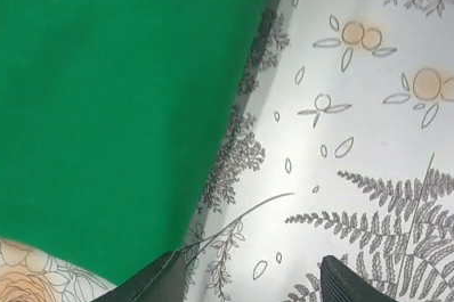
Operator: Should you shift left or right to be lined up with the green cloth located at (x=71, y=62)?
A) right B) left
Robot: B
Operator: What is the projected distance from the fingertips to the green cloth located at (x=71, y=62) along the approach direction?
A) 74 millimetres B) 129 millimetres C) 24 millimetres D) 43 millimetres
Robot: A
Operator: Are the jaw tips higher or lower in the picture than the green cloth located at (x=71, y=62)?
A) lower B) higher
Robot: A
